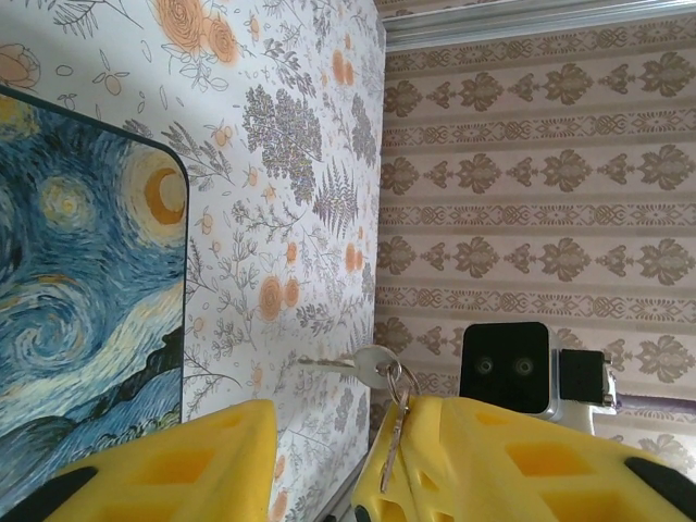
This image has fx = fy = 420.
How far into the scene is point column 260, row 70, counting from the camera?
343 mm
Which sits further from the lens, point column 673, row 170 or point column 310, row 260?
Point column 673, row 170
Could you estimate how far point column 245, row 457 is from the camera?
68 mm
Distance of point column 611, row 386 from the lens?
188 mm
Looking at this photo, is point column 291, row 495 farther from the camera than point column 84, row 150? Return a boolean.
True
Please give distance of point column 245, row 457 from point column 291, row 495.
410 mm
